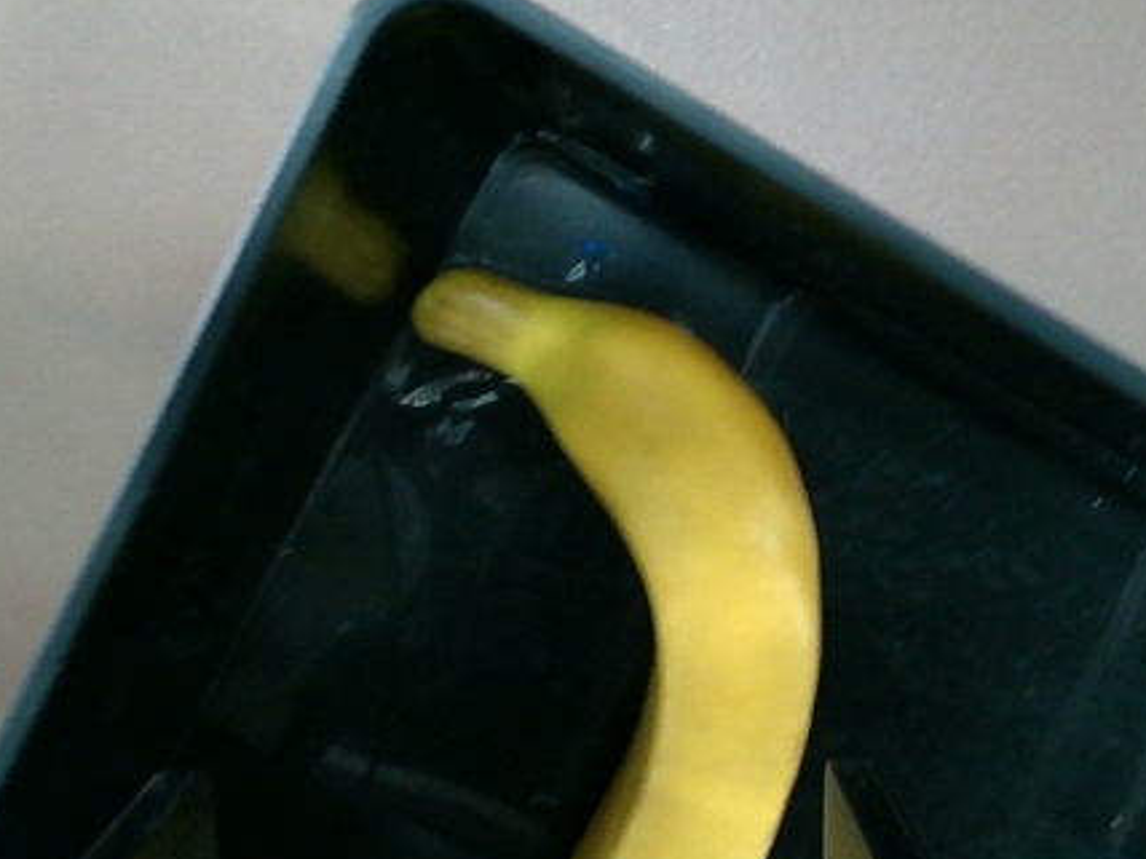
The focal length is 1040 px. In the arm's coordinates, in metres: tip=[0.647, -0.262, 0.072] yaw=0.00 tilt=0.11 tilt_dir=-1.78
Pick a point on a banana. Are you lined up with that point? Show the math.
Banana: pixel (686, 627)
Spot straight below the gripper: (555, 594)
Gap right in the image ≈ 0.028 m
Gap up in the image ≈ 0.007 m, after correcting for the viewing angle (in raw pixels, the point is below the landing spot)
Image right, in the arm's axes = (cos(yaw), sin(yaw)) = (cos(0.00), sin(0.00)) = (1.000, 0.000)
Image up, in the arm's axes = (-sin(yaw), cos(yaw)) = (0.000, 1.000)
Move = gap right × image right + gap up × image up = 0.028 × (1.000, 0.000) + 0.007 × (0.000, 1.000) = (0.028, 0.007) m
Target = tip + move = (0.647, -0.262) + (0.028, 0.007) = (0.675, -0.255) m
Length of the move = √(0.028² + 0.007²) = 0.029 m
Lined up (within 0.02 m)? 0.029 ≥ 0.02, so no
